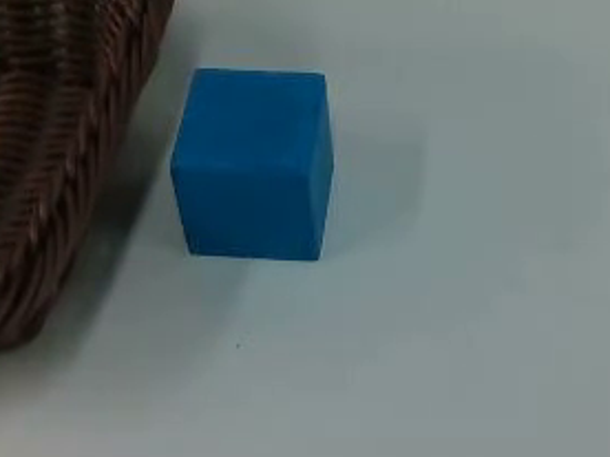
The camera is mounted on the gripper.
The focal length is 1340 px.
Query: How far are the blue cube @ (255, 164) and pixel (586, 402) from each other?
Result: Somewhere around 14 centimeters.
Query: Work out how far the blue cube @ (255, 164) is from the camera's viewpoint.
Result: Roughly 46 centimeters.
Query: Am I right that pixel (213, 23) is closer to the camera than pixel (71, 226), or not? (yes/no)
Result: No
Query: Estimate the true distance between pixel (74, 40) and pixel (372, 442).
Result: About 21 centimeters apart.
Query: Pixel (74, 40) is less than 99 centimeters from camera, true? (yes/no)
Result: Yes
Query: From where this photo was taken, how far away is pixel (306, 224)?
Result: About 48 centimeters.
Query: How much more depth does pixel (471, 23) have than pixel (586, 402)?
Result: My estimate is 12 centimeters.
